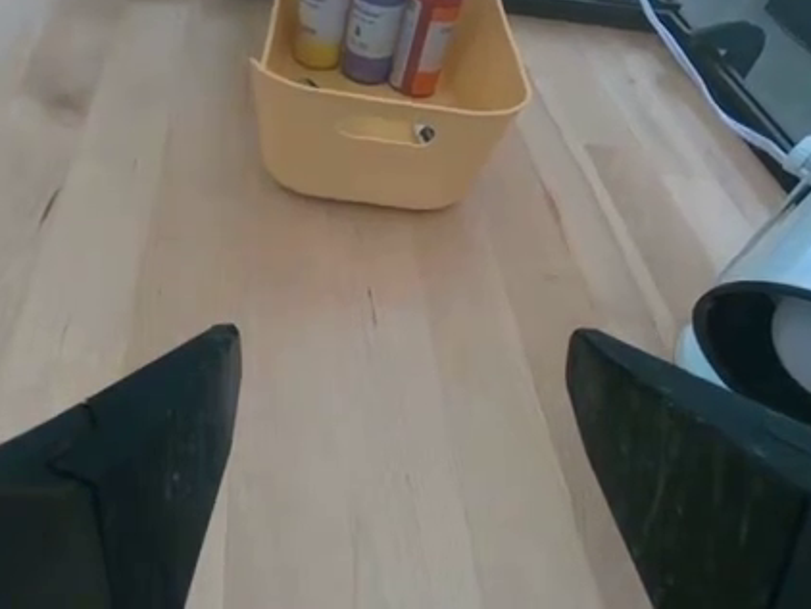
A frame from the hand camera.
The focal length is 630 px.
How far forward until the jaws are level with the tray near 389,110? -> Projected onto the approach axis, the distance from the fingertips to the tray near 389,110 comes to 19.9 centimetres.
